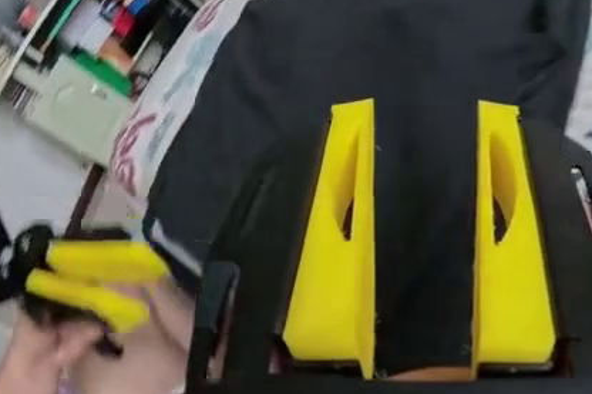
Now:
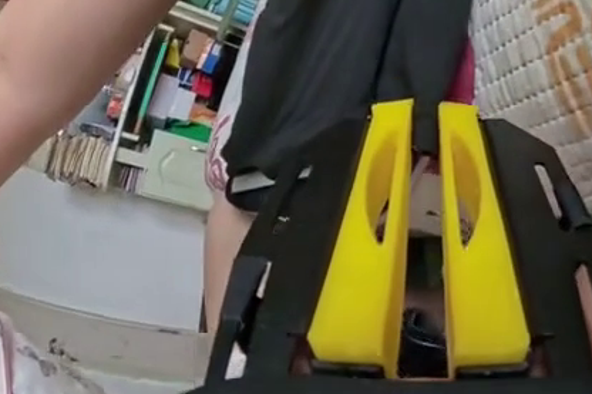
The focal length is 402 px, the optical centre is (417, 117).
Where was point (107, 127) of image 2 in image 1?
[14, 35]
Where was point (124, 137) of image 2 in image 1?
[28, 53]
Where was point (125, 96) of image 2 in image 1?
[43, 8]
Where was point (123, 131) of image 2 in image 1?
[29, 46]
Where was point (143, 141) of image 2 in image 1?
[45, 63]
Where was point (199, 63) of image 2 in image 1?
out of view
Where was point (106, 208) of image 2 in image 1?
out of view
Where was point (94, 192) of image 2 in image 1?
out of view
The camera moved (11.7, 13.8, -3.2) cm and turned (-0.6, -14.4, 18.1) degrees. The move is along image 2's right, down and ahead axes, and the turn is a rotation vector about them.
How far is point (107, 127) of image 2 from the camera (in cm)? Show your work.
Match in image 1: (14, 35)
Lens distortion: too large to triangulate
Depth by eye ≈ 240.3 cm
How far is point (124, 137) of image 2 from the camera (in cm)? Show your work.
Match in image 1: (28, 53)
Lens distortion: too large to triangulate
Depth by eye ≈ 239.1 cm
